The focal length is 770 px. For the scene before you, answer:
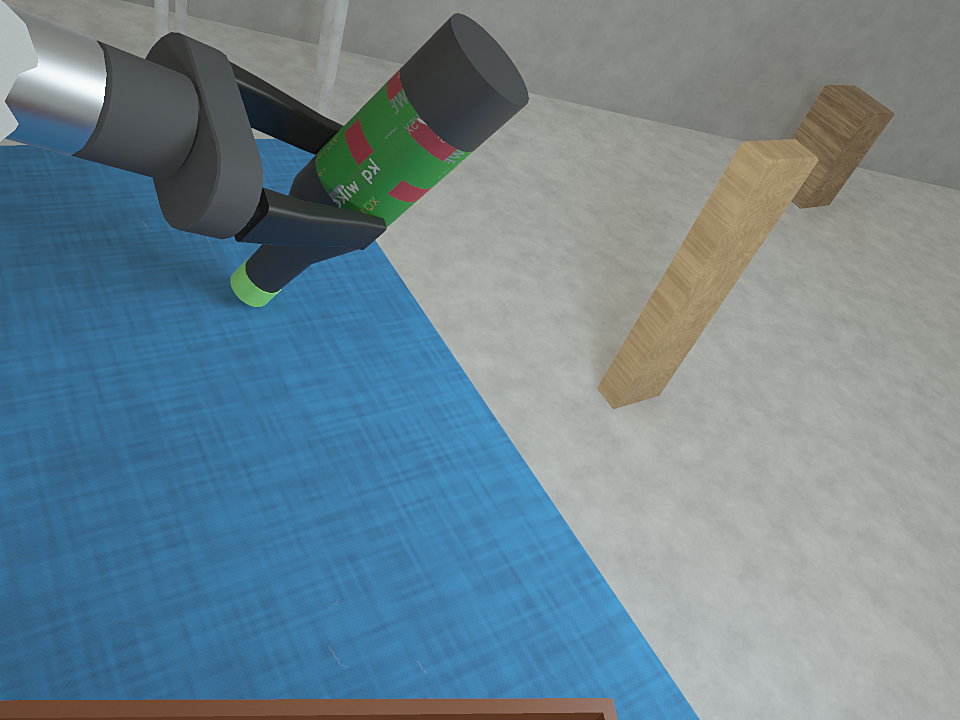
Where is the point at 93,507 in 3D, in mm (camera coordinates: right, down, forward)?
(-199, 76, 398)

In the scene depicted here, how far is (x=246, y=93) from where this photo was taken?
42.2cm

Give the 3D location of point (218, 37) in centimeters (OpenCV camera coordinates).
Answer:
(-76.5, -94.4, 226.1)

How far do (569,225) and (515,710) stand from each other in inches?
73.92

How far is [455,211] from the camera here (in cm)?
198.7

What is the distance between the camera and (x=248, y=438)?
1.494ft

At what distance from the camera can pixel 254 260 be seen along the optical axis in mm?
506

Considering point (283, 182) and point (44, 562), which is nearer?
point (44, 562)

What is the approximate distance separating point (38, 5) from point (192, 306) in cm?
208.3

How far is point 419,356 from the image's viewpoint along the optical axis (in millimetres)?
546

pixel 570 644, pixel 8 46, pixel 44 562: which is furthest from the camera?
pixel 570 644

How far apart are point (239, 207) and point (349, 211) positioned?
0.258 feet

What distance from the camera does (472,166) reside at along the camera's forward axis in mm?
2172

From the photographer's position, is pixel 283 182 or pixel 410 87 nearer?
pixel 410 87

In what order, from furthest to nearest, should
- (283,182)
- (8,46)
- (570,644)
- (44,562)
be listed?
(283,182) → (570,644) → (44,562) → (8,46)

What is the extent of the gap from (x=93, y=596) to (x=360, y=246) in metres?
0.231

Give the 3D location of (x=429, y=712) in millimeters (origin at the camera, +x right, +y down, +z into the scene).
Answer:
(-20, 137, 300)

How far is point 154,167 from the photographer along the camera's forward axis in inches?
14.20

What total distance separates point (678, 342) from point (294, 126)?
3.981ft

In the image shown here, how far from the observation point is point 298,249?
1.580 feet

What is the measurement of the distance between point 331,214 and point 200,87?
0.291 ft

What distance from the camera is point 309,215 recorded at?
0.401 metres

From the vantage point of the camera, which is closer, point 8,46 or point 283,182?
point 8,46
